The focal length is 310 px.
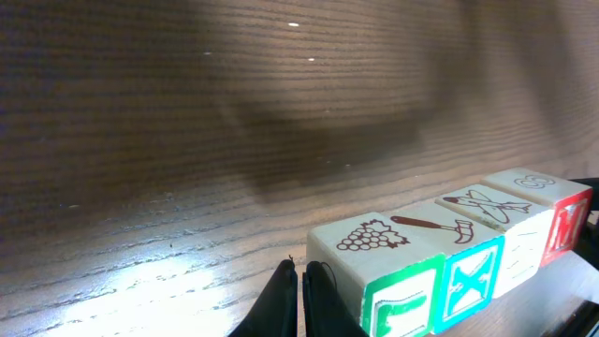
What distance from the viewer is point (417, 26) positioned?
187 millimetres

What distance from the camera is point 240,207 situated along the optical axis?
13.6 cm

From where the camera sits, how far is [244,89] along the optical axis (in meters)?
0.132

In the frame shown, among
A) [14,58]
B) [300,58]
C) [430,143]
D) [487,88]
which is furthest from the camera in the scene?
[487,88]

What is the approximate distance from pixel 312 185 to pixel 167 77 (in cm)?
8.3

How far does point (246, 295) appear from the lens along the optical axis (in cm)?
14.2

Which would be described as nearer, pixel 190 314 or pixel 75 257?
pixel 75 257

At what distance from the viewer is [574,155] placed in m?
0.359

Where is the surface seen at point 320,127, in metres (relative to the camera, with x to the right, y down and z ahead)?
(0.010, -0.021, 0.155)

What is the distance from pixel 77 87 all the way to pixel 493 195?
167 mm

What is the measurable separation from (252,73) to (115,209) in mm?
76

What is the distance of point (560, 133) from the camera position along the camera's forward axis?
1.082 ft

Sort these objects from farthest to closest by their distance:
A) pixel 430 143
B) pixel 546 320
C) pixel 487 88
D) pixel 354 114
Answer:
pixel 546 320
pixel 487 88
pixel 430 143
pixel 354 114

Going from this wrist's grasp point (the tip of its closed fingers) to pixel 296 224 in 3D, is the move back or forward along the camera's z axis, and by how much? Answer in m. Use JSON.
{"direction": "forward", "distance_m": 0.058}

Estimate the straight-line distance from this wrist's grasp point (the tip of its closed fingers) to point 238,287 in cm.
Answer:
5.6

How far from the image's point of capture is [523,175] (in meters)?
0.149

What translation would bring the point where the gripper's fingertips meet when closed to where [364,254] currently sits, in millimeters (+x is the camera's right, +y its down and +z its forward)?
(19, -9, -8)

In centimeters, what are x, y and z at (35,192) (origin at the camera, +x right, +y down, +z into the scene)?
(-8.6, 0.7, 9.7)

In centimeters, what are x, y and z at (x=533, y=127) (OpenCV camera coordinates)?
(22.7, -4.1, 29.4)

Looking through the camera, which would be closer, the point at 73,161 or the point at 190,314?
the point at 73,161

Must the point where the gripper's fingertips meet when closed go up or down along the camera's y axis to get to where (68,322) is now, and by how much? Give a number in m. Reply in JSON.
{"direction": "down", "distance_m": 0.020}

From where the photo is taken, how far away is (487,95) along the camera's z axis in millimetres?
242

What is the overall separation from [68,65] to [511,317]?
399mm

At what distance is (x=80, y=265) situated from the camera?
10.6 cm

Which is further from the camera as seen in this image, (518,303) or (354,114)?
(518,303)

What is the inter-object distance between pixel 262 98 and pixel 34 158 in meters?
0.084

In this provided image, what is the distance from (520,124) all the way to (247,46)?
271mm
